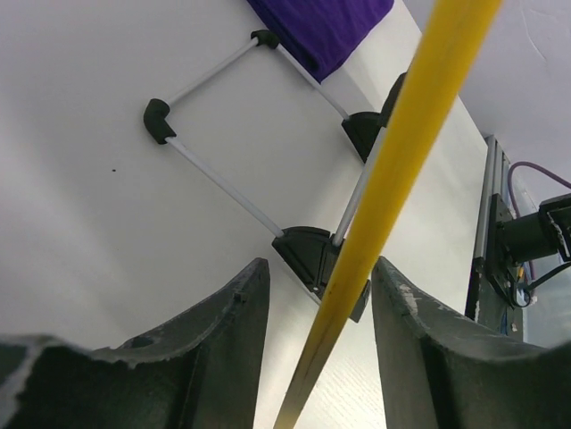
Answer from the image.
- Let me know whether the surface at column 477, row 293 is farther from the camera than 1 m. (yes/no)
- No.
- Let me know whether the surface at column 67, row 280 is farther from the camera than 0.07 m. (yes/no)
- Yes.
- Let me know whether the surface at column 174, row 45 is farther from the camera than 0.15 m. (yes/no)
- Yes.
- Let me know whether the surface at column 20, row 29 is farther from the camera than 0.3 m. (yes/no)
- No.
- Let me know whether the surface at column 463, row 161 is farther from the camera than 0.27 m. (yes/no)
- Yes.
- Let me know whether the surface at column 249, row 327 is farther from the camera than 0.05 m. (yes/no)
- Yes.
